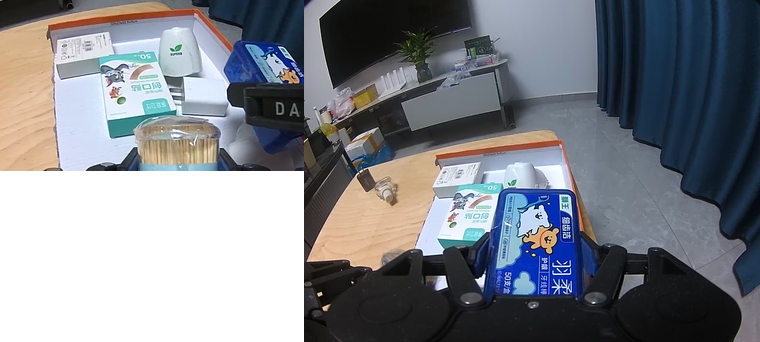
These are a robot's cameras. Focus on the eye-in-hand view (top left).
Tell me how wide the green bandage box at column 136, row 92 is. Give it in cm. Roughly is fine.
7 centimetres
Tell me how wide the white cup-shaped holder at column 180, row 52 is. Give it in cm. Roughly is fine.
5 centimetres
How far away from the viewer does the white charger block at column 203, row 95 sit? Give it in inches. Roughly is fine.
10 inches
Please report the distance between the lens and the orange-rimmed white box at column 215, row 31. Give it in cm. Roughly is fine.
33 centimetres
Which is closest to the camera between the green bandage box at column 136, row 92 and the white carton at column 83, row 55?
the green bandage box
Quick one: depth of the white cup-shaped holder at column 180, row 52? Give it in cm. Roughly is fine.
28 centimetres
